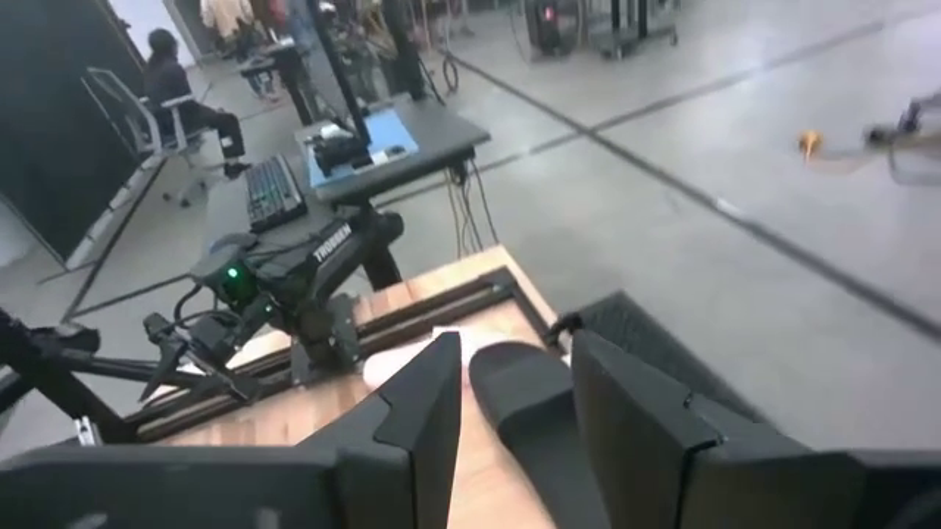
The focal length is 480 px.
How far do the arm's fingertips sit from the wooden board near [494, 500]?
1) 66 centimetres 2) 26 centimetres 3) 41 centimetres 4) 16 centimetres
3)
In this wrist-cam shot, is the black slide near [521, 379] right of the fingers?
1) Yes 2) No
1)
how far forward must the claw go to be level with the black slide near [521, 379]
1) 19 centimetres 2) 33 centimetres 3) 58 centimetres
2)
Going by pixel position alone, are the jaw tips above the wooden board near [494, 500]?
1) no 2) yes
2)
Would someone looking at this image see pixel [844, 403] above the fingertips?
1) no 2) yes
1)
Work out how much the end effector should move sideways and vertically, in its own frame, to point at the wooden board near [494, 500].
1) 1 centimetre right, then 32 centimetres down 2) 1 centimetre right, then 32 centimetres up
1)
